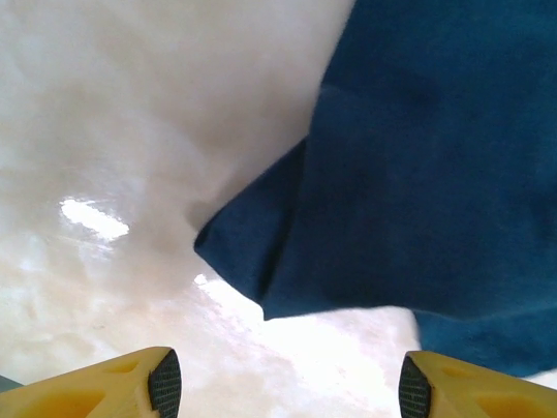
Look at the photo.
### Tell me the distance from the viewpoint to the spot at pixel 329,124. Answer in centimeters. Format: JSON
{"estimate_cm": 11.4}

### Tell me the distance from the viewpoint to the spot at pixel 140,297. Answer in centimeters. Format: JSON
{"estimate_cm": 12.5}

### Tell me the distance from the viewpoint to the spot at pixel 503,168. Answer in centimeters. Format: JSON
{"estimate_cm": 12.0}

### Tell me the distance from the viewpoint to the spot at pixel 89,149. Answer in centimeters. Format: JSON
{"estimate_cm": 11.1}

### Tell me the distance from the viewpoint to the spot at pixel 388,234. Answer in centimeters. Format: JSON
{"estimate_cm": 12.0}

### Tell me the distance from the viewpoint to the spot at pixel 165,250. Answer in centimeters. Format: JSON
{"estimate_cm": 12.1}

